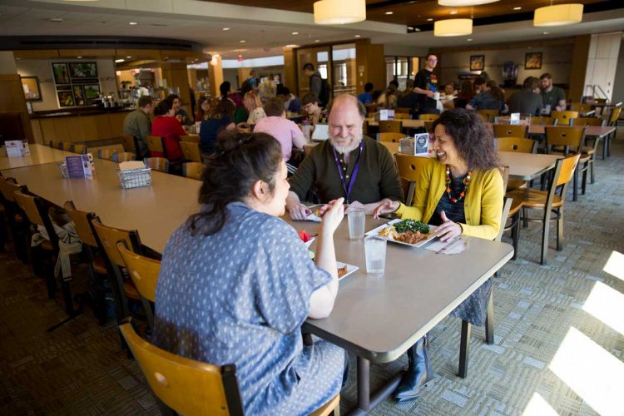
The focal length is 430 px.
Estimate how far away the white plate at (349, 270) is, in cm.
147.9
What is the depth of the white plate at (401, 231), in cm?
177.4
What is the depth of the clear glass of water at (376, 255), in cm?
143.5
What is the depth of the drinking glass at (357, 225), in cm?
175.7
